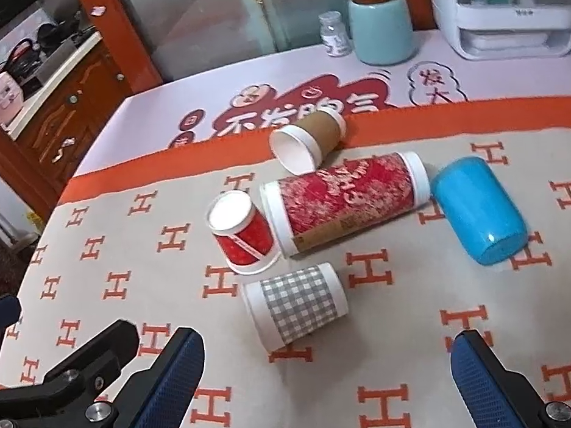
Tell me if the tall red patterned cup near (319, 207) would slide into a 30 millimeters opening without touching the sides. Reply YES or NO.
NO
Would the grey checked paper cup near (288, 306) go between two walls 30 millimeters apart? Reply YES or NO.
NO
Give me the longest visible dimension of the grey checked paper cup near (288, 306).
approximately 83 millimeters
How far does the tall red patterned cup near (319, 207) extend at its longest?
approximately 167 millimeters
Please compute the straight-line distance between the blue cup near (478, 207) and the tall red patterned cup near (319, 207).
approximately 156 millimeters
